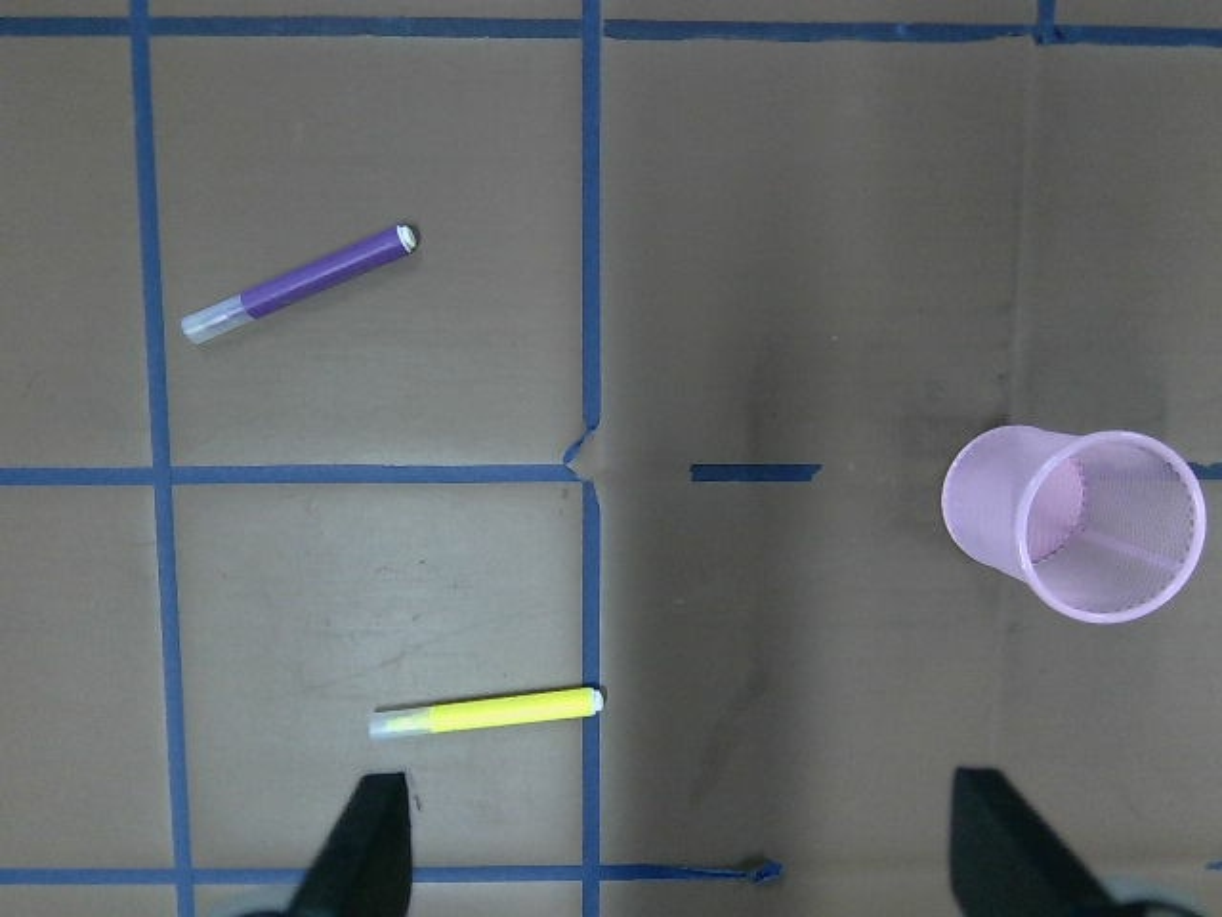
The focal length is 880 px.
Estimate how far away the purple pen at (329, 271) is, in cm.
48.0
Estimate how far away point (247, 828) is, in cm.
51.3
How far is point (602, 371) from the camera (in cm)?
49.2
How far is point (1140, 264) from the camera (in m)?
0.49
